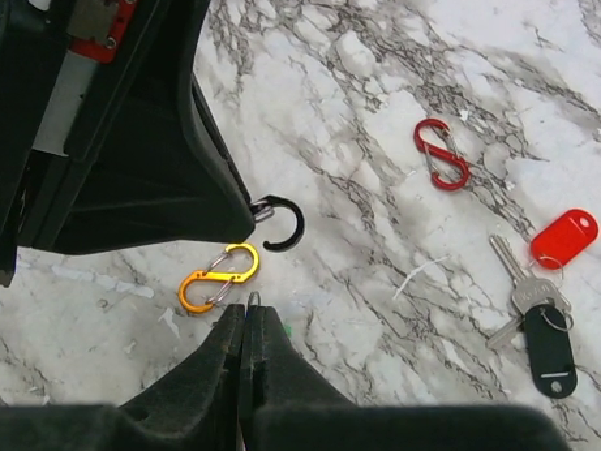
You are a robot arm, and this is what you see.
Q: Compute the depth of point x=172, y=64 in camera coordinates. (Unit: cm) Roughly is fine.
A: 12 cm
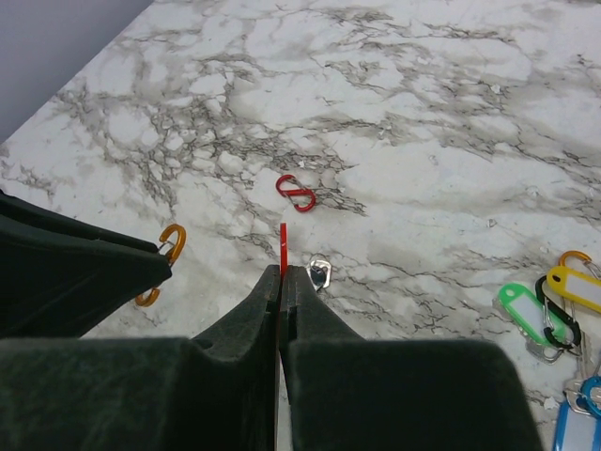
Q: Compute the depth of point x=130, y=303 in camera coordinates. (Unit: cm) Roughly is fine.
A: 35 cm
